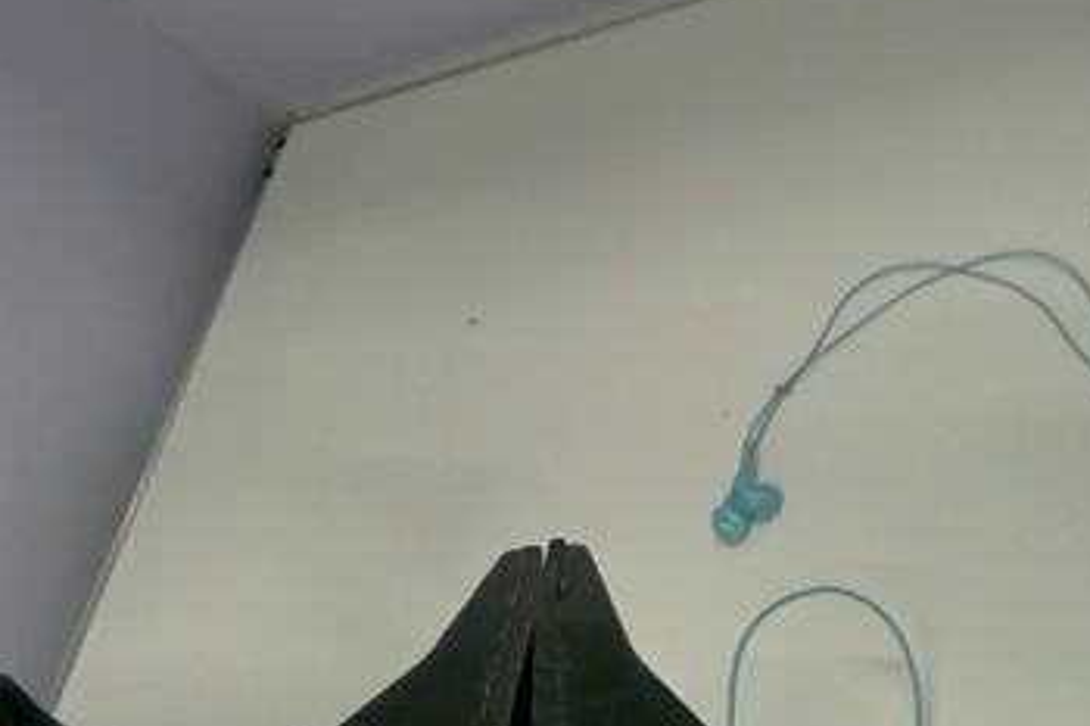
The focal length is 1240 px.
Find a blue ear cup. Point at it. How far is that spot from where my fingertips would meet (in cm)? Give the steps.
Where the fingertips would meet: at (548, 570), depth ≈ 14.9 cm
Blue ear cup: at (755, 503), depth ≈ 53.7 cm
Forward = object depth − fingertip depth = 53.7 − 14.9 = 38.8 cm
Right of the fingertips ≈ 7.6 cm
Down from the fingertips ≈ 2.1 cm
Total distance = √(forward² + right² + down²) = √(38.8² + 7.6² + 2.1²) = 39.6 cm
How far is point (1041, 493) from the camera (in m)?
0.461
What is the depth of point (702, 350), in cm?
60.0
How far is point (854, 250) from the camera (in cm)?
57.1
